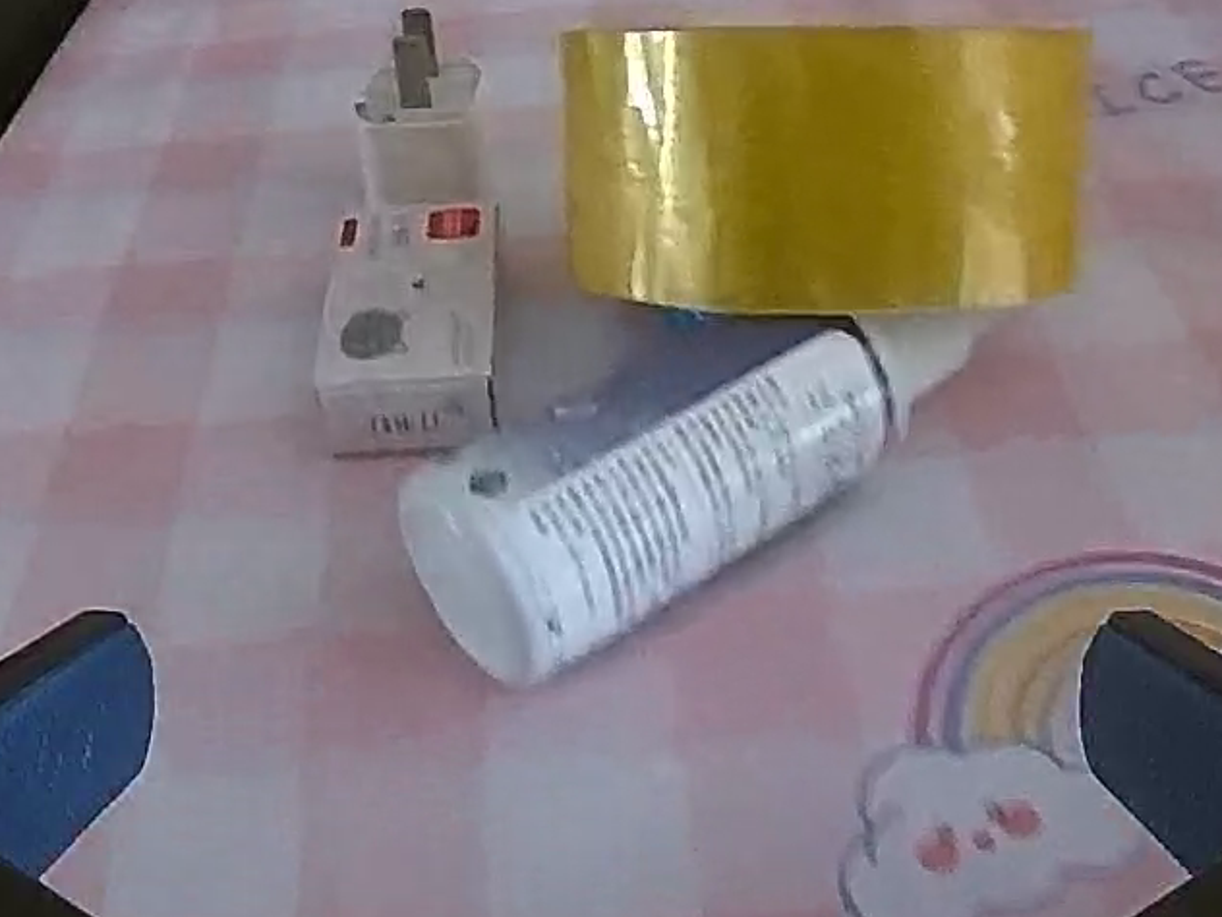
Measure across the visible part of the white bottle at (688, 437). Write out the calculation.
Actual span ≈ 7.9 cm
Edges: (431, 604), (874, 317)
Span in pixels = √((874 − 431)² + (604 − 317)²) = 528 px
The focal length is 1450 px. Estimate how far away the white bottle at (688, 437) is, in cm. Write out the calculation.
Depth = focal length × actual span / span in pixels = 1450 × 7.9 / 528 = 21.7 cm
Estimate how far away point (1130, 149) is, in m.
0.32
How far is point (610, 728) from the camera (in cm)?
19.9
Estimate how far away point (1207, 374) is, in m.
0.25
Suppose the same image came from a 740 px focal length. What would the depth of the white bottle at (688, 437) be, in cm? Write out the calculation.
Depth = focal length × actual span / span in pixels = 740 × 7.9 / 528 = 11.1 cm
